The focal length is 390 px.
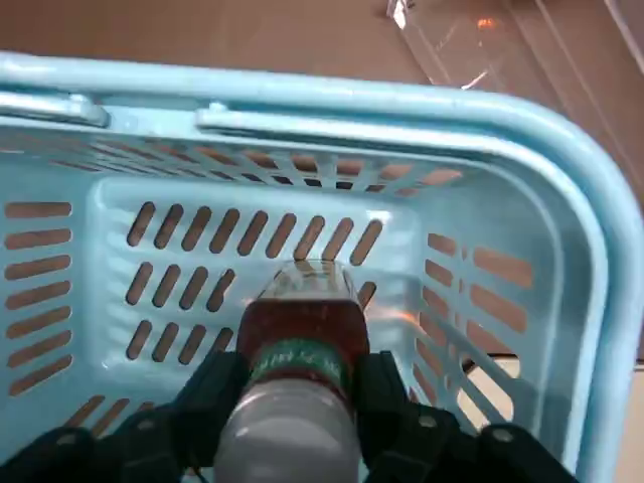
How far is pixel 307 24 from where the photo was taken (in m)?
0.281

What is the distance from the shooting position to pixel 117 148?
166 millimetres

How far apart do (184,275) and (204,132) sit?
19.7 centimetres

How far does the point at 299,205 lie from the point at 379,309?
0.332 ft

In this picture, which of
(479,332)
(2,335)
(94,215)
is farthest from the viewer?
(94,215)

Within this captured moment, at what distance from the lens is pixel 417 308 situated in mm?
291

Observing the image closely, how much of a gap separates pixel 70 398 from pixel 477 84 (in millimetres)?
373

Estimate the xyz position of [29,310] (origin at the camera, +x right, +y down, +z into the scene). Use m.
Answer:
(-0.194, 0.043, 0.253)

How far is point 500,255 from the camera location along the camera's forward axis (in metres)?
0.175

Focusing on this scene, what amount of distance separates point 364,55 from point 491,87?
0.095 meters

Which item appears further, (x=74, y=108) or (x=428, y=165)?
(x=428, y=165)

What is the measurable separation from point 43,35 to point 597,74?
1.335 ft

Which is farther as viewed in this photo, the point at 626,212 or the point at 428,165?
the point at 428,165

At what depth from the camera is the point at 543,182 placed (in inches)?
4.75

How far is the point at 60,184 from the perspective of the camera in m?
0.263

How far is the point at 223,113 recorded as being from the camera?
121 millimetres

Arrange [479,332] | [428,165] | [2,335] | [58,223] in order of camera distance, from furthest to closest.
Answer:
[58,223] > [2,335] > [479,332] > [428,165]

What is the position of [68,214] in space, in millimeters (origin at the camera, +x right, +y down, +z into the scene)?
(-184, -22, 277)

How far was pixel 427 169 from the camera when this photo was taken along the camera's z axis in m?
0.154

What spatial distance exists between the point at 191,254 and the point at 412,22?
0.237 m

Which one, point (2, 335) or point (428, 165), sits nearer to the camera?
point (428, 165)

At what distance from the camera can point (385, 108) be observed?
114 millimetres

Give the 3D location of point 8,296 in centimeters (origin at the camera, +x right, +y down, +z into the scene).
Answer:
(-19.4, 3.1, 23.6)
